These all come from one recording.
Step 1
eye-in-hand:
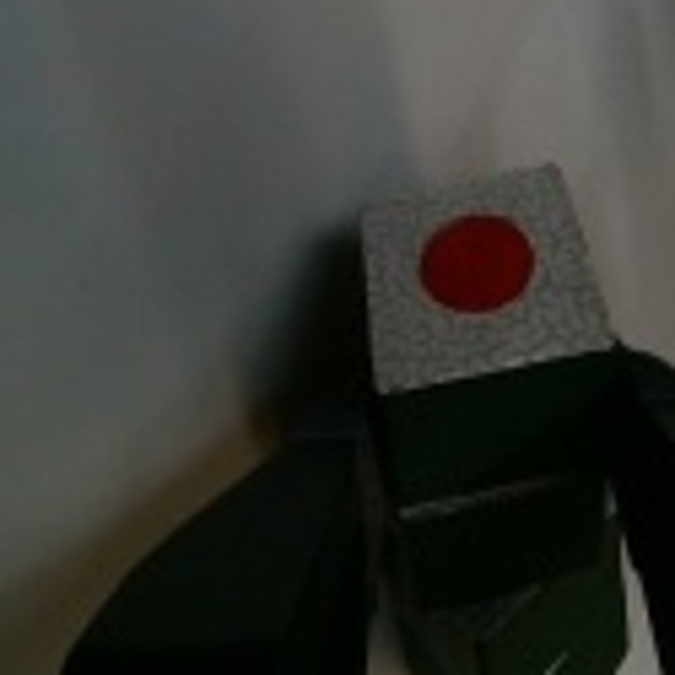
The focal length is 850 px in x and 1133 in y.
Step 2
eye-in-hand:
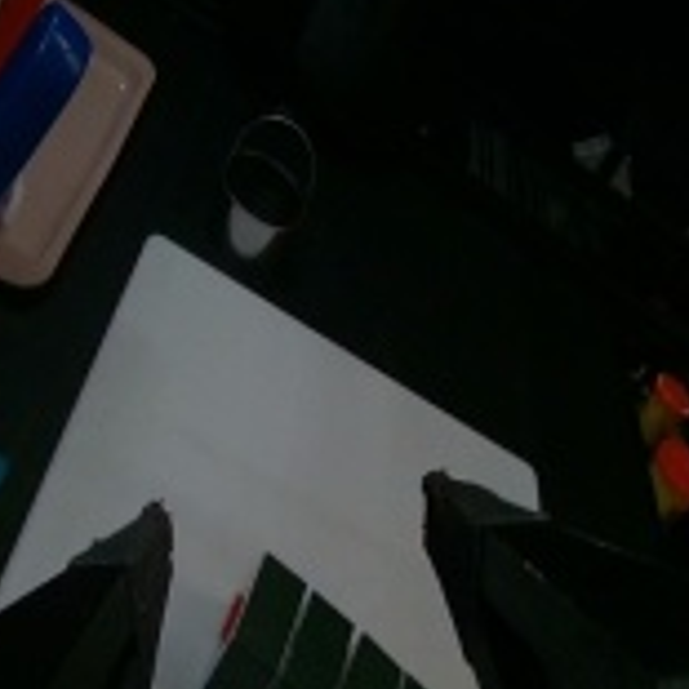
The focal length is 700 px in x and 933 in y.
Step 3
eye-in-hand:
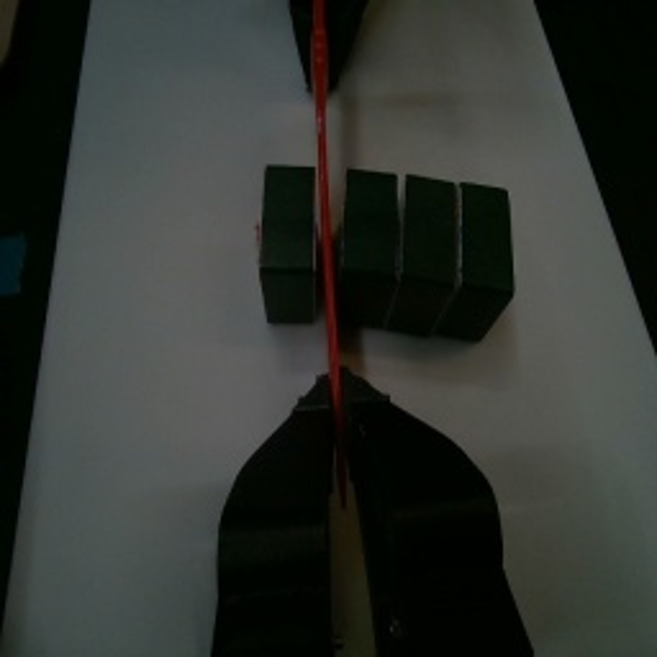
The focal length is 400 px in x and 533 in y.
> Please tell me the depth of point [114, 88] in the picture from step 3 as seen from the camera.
about 19.9 centimetres
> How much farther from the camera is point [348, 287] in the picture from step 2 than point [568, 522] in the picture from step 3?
29.6 centimetres
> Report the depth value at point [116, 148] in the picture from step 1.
about 14.0 centimetres
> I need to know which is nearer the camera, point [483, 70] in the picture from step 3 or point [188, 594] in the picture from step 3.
point [188, 594] in the picture from step 3
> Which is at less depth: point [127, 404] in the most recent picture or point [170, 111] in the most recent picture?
point [127, 404] in the most recent picture
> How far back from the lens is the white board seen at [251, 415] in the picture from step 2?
about 36.1 centimetres
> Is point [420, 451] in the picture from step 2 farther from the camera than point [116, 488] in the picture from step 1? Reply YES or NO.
YES
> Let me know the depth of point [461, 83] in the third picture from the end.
about 17.6 centimetres
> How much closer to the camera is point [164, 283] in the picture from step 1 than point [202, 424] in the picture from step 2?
19.3 centimetres
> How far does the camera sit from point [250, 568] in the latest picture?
about 7.0 centimetres
